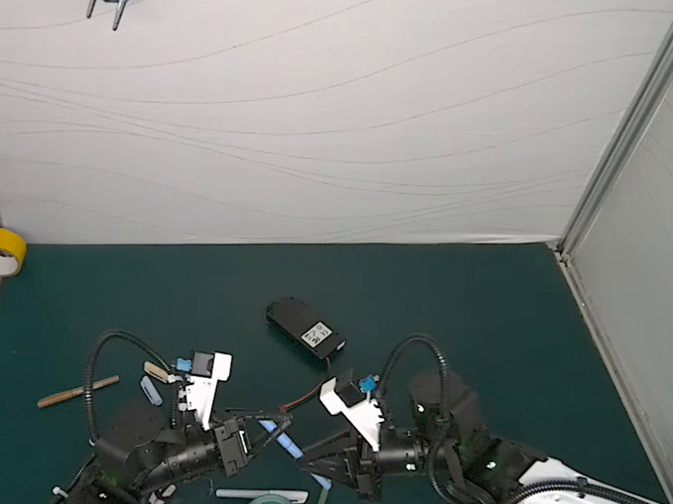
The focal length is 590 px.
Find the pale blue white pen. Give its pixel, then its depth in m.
(299, 497), 0.891 m
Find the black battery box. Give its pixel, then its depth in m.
(291, 316), 1.104 m
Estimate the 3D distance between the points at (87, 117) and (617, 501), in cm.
94.7
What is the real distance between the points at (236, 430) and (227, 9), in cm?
62.5
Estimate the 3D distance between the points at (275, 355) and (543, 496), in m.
0.585
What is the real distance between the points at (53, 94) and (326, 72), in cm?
45.9
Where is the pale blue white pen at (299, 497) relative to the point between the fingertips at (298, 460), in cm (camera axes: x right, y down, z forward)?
0.9, 9.2, 14.0
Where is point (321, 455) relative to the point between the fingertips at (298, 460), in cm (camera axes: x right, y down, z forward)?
2.6, -1.4, -3.0
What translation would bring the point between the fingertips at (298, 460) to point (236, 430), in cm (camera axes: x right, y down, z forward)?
-7.5, -5.1, -5.8
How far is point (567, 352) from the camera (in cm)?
108.4
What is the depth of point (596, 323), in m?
1.182
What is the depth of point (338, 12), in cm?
89.6
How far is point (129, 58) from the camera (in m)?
0.936
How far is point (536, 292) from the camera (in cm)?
119.1
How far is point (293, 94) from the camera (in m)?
1.007
